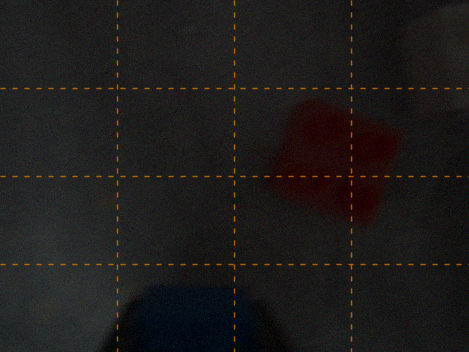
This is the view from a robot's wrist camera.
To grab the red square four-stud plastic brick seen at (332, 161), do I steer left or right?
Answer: right
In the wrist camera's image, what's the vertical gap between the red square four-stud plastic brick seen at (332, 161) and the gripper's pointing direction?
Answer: up by 3.8 cm
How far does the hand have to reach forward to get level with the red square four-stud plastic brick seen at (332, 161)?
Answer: 2.5 cm
